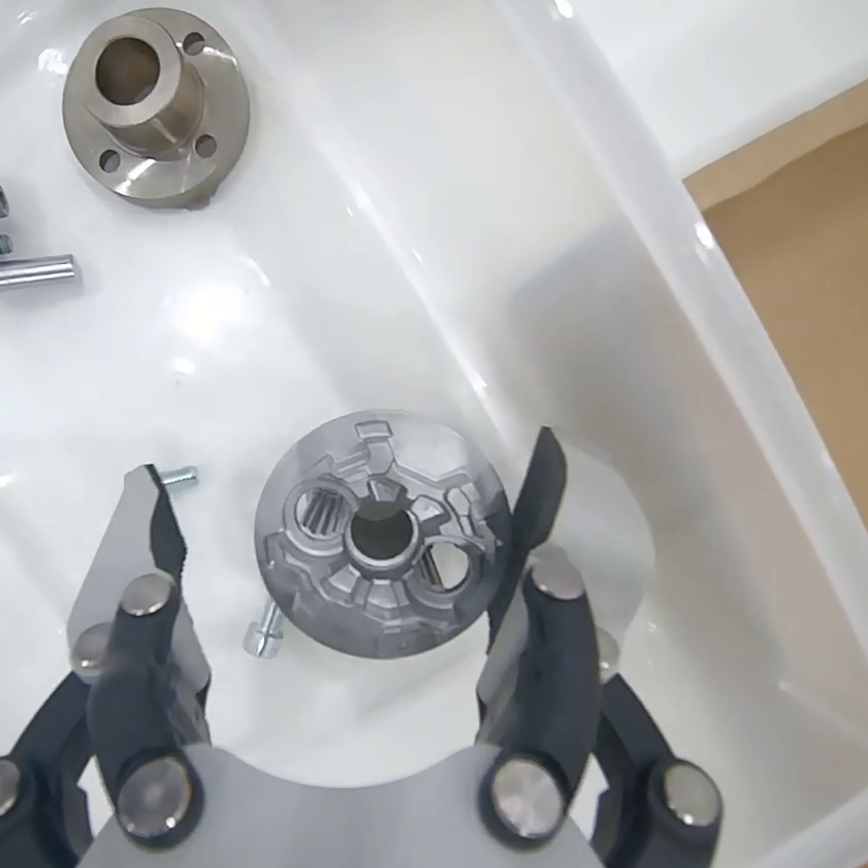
Q1. How broad is the round grey cast disc (meters)? A rough figure will do.
A1. approximately 0.06 metres

Q2. Could you tell me how far apart the round grey cast disc at [380, 551] and the pin at [36, 272] really are (meters)? A rough figure will do.
A2. approximately 0.14 metres

Q3. Which is closer to the camera if you compare the flanged hub and the round grey cast disc?
A3. the round grey cast disc

